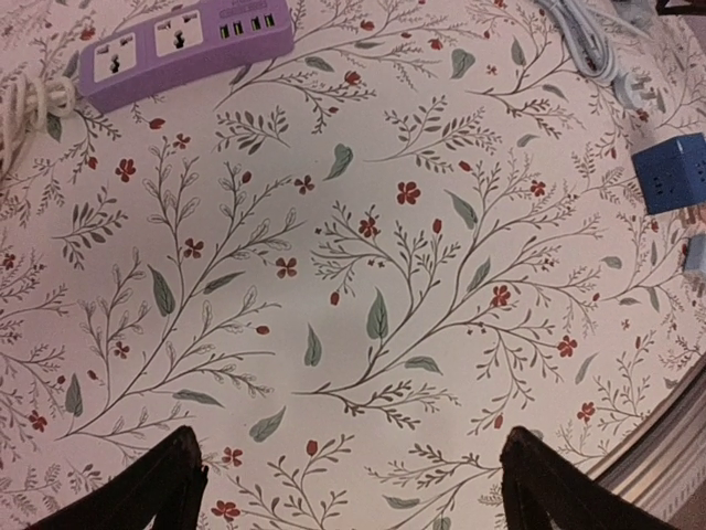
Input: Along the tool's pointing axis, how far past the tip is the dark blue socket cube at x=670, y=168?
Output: Approximately 18.1 centimetres.
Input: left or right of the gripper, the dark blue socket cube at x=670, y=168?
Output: Hmm, right.
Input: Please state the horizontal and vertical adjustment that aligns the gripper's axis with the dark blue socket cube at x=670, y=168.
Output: Go 26.8 centimetres to the right and 6.0 centimetres up.
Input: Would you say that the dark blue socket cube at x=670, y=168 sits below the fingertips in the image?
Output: No.
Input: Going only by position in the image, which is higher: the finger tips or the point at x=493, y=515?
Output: The finger tips are higher in the image.
